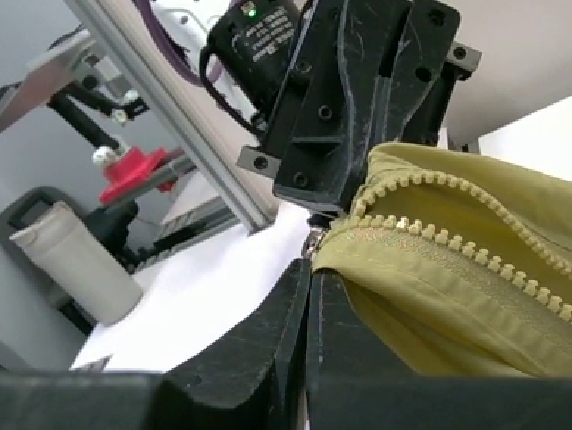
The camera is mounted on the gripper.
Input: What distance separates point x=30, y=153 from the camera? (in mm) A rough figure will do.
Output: 2514 mm
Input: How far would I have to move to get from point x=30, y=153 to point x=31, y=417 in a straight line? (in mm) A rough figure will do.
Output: 2709 mm
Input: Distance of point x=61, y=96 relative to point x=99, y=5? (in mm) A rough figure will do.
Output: 772 mm
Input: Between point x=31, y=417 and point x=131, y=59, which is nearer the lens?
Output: point x=31, y=417
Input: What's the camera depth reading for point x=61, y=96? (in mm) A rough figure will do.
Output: 1428 mm
